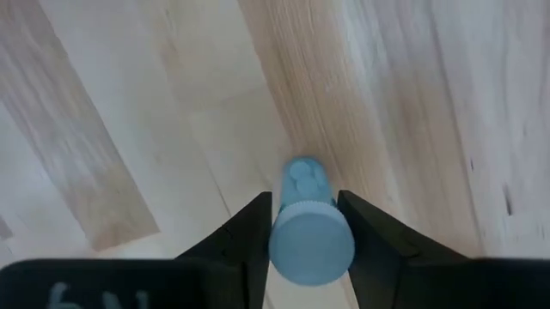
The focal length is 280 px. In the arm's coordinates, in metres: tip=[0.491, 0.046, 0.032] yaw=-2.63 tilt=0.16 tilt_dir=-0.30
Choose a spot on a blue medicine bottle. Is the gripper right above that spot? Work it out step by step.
Blue medicine bottle: pixel (302, 185)
Spot straight below the gripper: (303, 203)
Gap right in the image: about -0.001 m
Gap up in the image: about 0.009 m
Image right, in the arm's axes = (cos(yaw), sin(yaw)) = (cos(-2.63), sin(-2.63)) = (-0.872, -0.490)
Image up, in the arm's axes = (-sin(yaw), cos(yaw)) = (0.490, -0.872)
Move = gap right * image right + gap up * image up = -0.001 * (-0.872, -0.490) + 0.009 * (0.490, -0.872) = (0.005, -0.007) m
Target = tip + move = (0.491, 0.046) + (0.005, -0.007) = (0.496, 0.039) m
Distance to move = sqrt(0.005^2 + (-0.007)^2) = 0.009 m
Lined up (within 0.02 m)? 0.009 < 0.02, so yes
